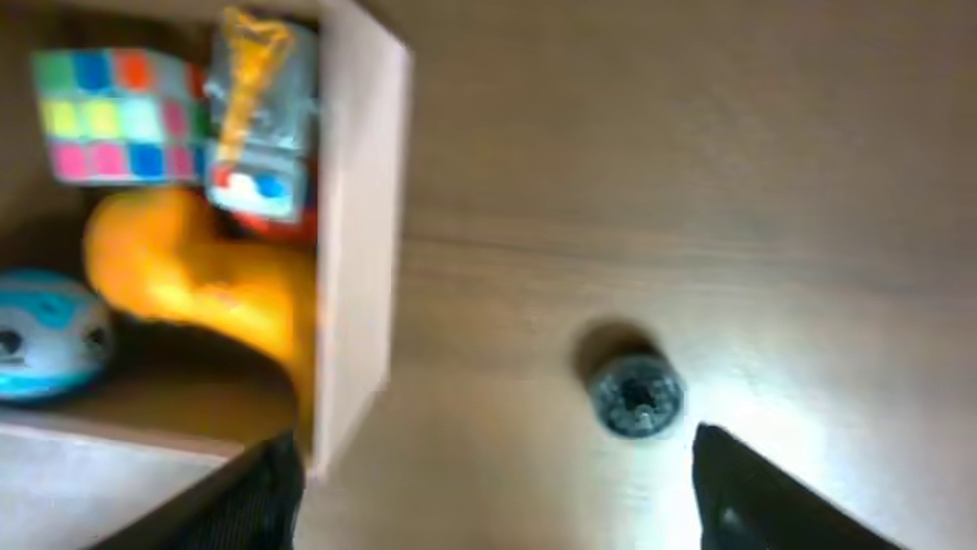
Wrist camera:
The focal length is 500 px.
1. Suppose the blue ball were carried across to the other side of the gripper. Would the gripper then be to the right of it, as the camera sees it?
no
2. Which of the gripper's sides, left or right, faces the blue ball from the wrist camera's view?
left
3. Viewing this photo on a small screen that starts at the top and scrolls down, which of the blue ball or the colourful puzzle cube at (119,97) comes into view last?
the blue ball
